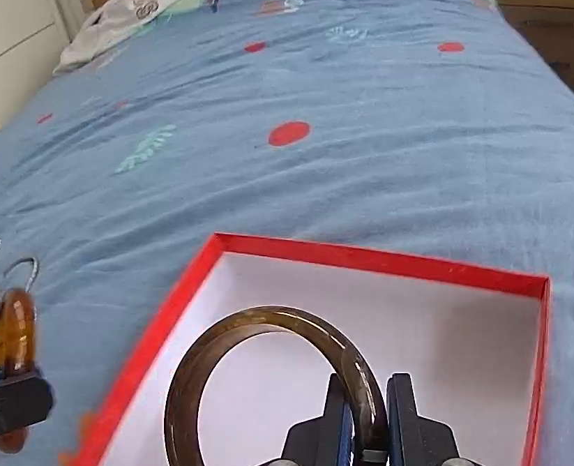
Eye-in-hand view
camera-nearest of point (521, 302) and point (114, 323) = point (521, 302)
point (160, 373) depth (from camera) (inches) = 9.3
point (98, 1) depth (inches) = 65.6
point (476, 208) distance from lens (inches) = 11.0
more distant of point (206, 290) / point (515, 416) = point (206, 290)
